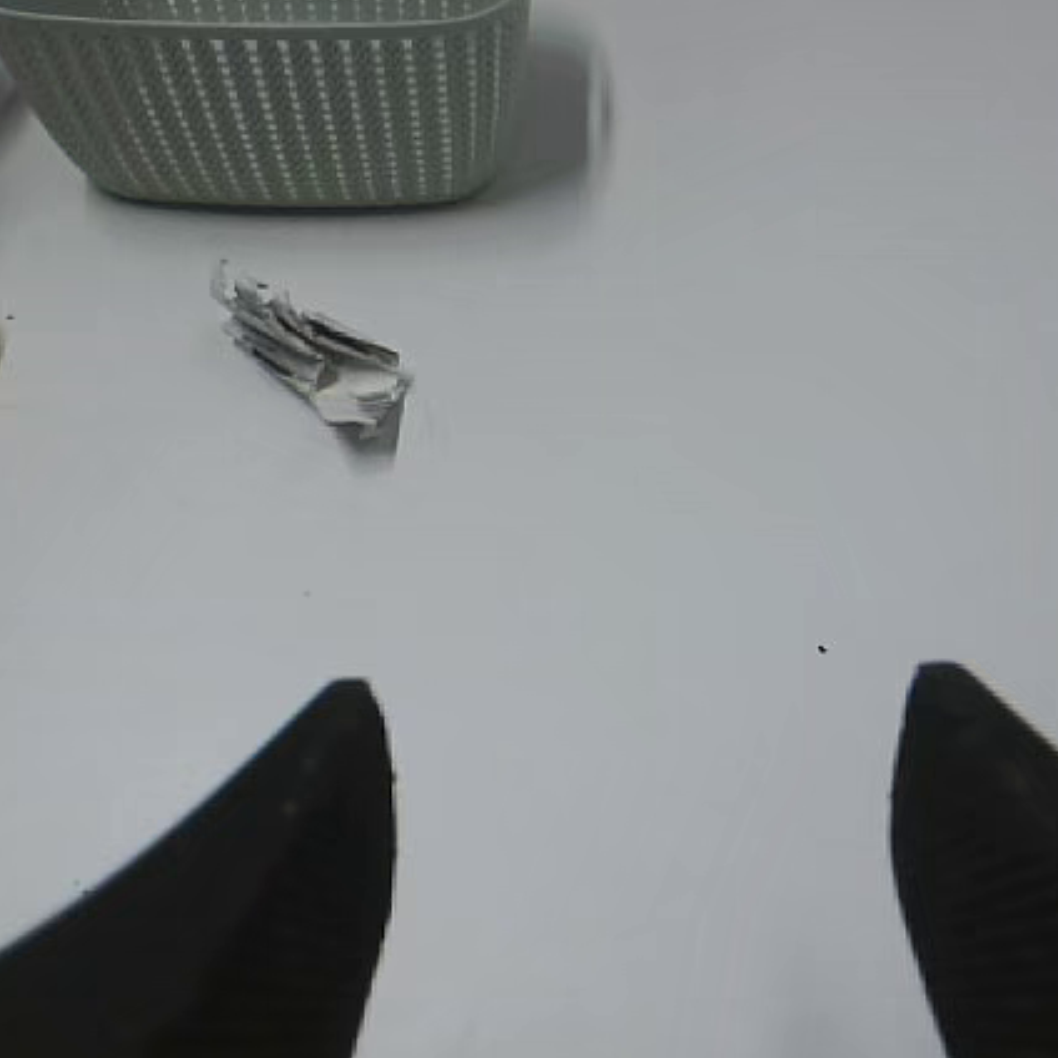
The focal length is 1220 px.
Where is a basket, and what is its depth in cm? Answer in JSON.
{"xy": [260, 88], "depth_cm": 44.4}
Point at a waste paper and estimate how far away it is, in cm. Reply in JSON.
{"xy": [313, 363], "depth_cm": 43.8}
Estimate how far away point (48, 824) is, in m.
0.342
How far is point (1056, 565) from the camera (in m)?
0.401
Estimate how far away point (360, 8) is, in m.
0.573
